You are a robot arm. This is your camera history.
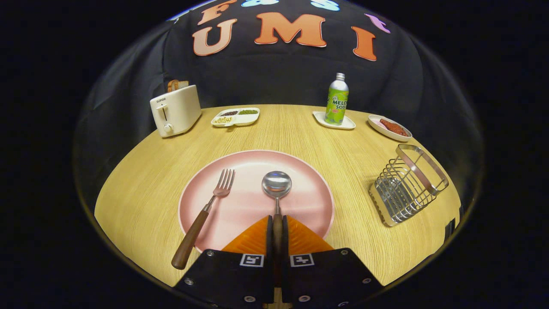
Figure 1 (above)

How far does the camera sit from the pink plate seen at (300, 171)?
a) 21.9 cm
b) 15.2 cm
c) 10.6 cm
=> a
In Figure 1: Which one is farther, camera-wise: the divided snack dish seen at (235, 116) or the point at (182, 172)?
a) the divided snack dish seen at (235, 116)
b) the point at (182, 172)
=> a
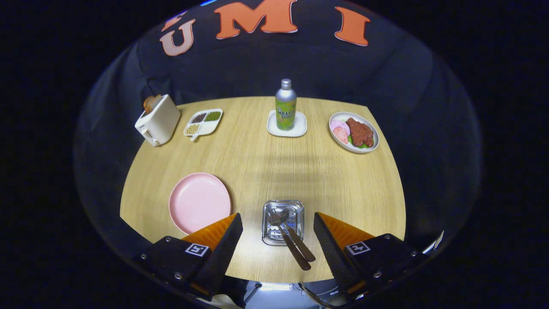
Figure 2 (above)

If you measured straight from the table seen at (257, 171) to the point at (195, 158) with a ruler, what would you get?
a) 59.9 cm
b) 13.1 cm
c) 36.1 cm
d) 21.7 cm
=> d
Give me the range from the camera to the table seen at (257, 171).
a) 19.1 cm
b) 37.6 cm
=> b
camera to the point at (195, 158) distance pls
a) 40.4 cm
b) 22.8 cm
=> a
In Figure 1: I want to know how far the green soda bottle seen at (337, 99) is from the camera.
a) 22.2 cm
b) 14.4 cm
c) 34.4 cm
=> c
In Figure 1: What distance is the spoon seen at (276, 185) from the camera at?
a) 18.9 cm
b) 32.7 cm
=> a
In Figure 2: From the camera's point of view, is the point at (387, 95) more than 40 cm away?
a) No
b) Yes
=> b
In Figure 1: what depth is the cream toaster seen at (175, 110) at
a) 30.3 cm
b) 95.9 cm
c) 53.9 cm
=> a
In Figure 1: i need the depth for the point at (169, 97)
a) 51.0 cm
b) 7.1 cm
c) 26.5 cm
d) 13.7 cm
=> c
